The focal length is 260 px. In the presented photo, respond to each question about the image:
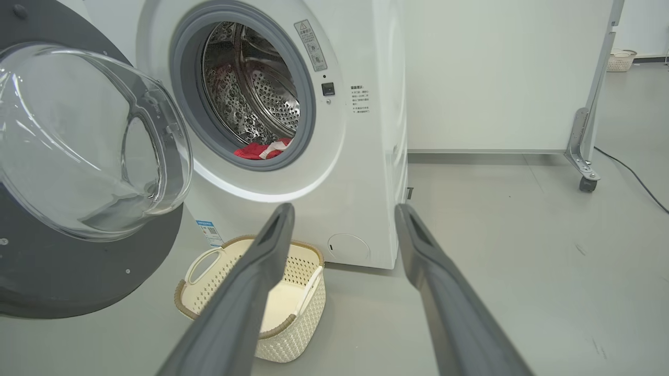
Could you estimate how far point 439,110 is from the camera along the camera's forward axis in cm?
93.9

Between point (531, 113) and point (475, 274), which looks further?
point (531, 113)

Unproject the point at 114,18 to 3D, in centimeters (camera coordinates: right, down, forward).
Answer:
(-42.2, -36.1, 46.9)

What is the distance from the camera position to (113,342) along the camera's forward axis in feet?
1.999

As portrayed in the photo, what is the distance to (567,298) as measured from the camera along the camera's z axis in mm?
529

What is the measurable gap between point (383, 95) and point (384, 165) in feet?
0.397

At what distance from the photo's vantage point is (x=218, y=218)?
28.22 inches

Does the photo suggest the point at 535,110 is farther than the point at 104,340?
Yes

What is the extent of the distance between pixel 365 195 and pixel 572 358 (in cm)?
48.3

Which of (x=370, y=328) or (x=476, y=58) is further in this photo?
(x=476, y=58)

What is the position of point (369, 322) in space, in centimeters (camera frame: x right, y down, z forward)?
(8.0, 25.8, 56.3)

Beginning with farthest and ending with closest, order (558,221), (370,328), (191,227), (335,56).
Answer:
(191,227) → (558,221) → (370,328) → (335,56)

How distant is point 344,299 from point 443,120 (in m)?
0.748

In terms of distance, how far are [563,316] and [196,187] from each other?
0.888m

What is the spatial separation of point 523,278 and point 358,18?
645 mm

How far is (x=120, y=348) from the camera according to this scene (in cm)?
59.4

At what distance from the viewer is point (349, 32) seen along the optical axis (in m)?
0.374

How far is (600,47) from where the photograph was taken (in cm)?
69.1

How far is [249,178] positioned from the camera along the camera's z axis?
0.624 meters

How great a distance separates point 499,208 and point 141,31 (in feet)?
3.338

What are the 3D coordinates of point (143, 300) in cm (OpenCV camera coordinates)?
(-54.3, 27.2, 71.6)

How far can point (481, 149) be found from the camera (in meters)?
0.977

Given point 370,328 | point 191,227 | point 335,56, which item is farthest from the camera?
point 191,227
